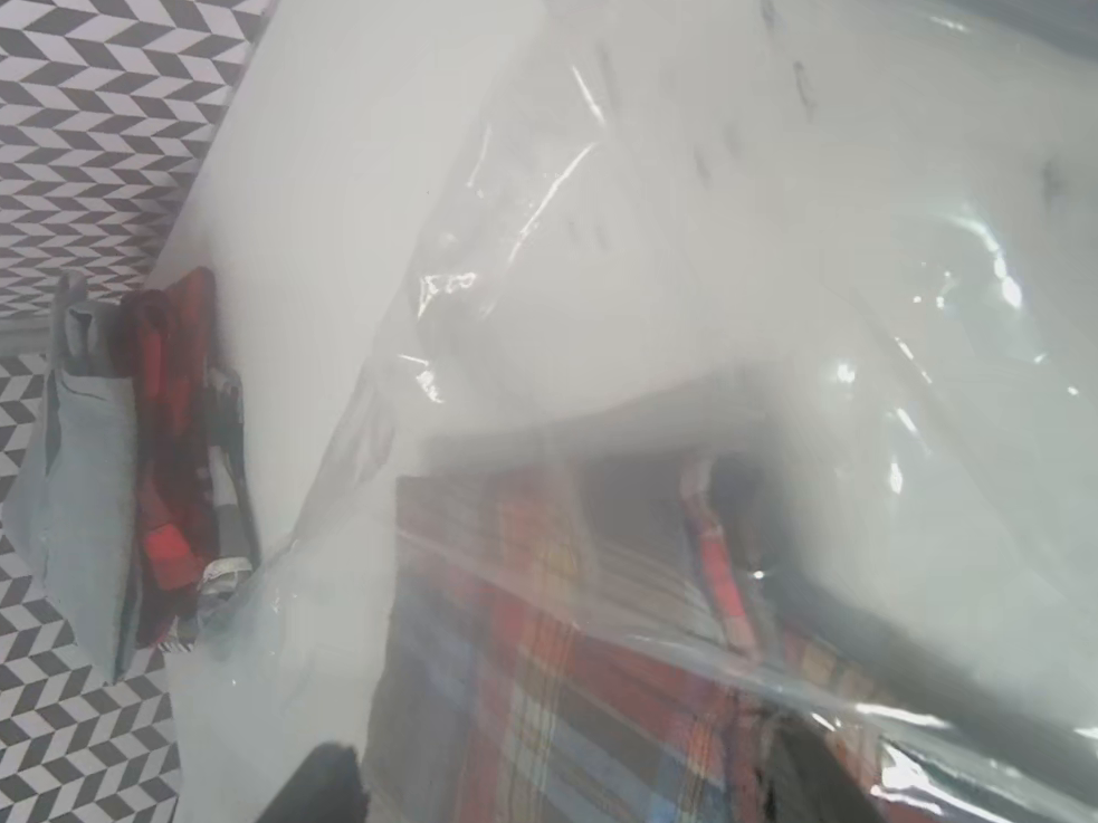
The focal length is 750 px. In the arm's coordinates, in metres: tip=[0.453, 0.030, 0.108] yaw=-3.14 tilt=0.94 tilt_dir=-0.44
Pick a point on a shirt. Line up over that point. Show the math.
Shirt: pixel (551, 685)
Going straight down, the gripper lands at: (871, 540)
Offset right in the image ≈ -0.074 m
Offset up in the image ≈ -0.057 m
Image right, in the arm's axes = (cos(yaw), sin(yaw)) = (cos(-3.14), sin(-3.14)) = (-1.000, -0.002)
Image up, in the arm's axes = (-sin(yaw), cos(yaw)) = (0.002, -1.000)
Move = offset right × image right + offset up × image up = -0.074 × (-1.000, -0.002) + (-0.057) × (0.002, -1.000) = (0.074, 0.057) m
New position = tip + move = (0.453, 0.030) + (0.074, 0.057) = (0.527, 0.087) m
Length of the move = √(0.074² + 0.057²) = 0.093 m
Already lined up (within 0.02 m)? 0.093 ≥ 0.02, so no
